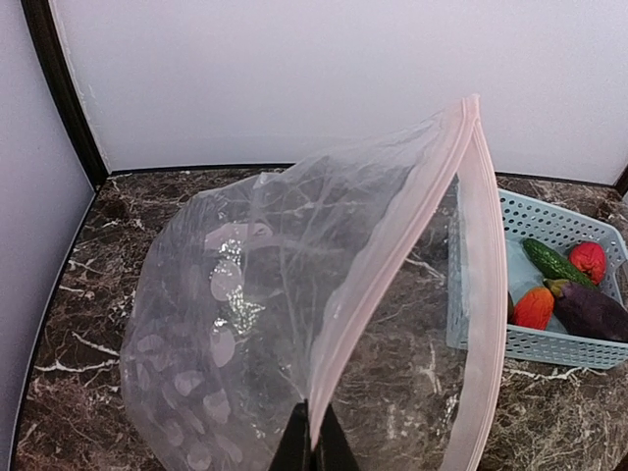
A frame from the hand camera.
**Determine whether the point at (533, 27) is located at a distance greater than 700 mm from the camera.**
no

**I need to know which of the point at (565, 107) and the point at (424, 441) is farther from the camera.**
the point at (565, 107)

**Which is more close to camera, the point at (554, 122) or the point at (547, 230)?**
the point at (547, 230)

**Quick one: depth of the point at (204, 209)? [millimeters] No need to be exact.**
422 mm

